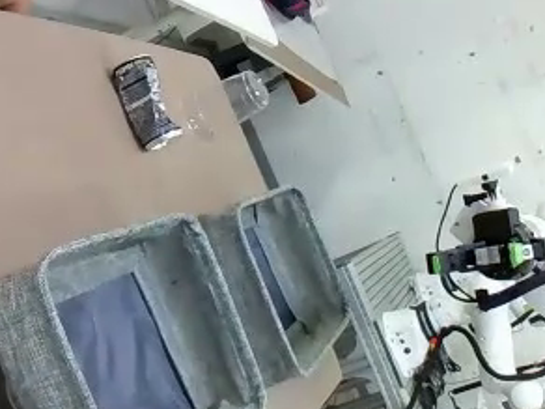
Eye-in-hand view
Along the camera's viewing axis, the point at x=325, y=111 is 387.5 centimeters out.
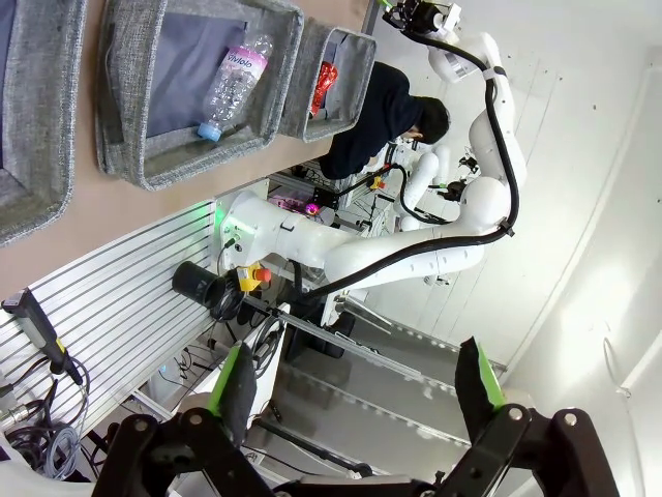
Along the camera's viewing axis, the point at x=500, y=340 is 379.8 centimeters out.
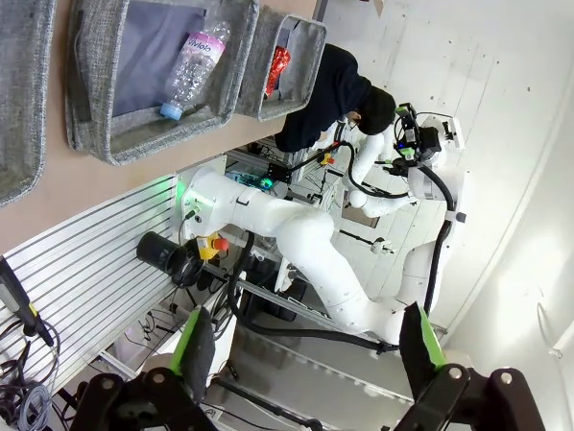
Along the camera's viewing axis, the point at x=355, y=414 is 307.5 centimeters out.
